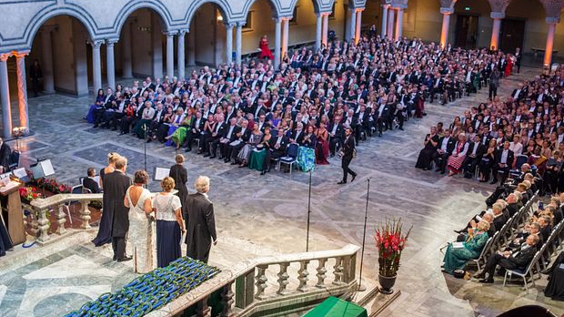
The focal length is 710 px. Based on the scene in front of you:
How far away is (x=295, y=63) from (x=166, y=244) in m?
21.5

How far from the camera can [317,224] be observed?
15.0 m

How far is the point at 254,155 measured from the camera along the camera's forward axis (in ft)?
60.6

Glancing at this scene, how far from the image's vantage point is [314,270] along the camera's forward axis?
11.5 meters

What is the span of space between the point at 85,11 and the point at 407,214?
43.6ft

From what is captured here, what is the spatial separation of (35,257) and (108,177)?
1.54m

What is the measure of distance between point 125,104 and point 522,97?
13.6m

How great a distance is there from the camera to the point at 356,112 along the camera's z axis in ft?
71.6

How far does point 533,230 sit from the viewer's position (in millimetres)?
12415

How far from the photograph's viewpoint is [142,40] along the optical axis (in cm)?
3019

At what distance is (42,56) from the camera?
27.0 meters

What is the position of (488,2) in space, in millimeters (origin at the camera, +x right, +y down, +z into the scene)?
(11655, -8827, 40774)

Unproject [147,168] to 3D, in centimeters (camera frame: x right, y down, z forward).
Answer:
(-346, 25, 1838)

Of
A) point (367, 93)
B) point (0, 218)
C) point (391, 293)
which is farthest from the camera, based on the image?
point (367, 93)

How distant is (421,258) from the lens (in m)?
13.5

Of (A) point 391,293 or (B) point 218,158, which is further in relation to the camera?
(B) point 218,158

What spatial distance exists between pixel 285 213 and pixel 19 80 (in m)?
10.4

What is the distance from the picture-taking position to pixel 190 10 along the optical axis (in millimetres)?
27509

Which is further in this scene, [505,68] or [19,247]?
[505,68]

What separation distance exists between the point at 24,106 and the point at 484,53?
1937cm

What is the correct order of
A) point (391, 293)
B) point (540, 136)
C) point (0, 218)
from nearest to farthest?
point (0, 218), point (391, 293), point (540, 136)

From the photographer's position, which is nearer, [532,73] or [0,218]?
[0,218]

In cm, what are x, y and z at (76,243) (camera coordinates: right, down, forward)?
(-307, 127, 1062)
